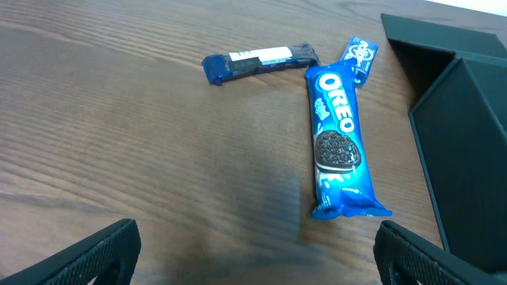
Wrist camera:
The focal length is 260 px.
Do you know how far the fingertips are from the blue wrapper seen at (344, 186), in cm? That's about 11.7cm.
